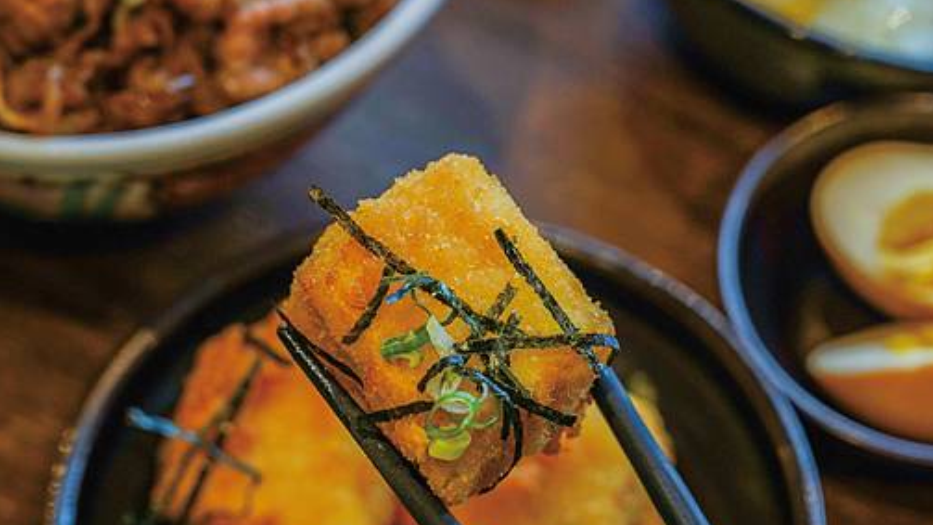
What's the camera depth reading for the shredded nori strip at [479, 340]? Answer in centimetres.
25.7
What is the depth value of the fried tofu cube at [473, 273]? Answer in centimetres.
26.6
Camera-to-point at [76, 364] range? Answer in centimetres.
39.5
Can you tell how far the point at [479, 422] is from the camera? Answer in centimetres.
25.5
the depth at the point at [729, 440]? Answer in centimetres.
36.3
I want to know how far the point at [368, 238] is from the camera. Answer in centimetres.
26.4
